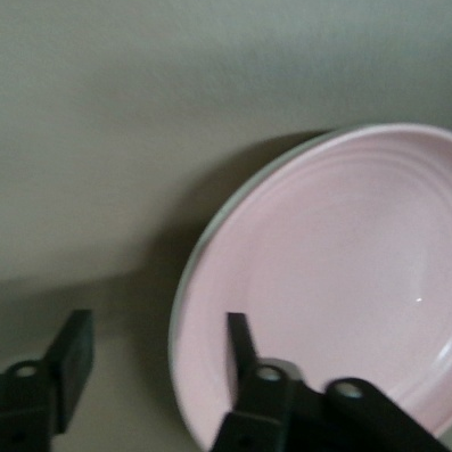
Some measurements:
sideways offset the pink plate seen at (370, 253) vs gripper
In millimeters, please.
108 mm right
Would moving the gripper 100 mm in its pointing direction leave it still before the pink plate? Reply YES or NO.
NO
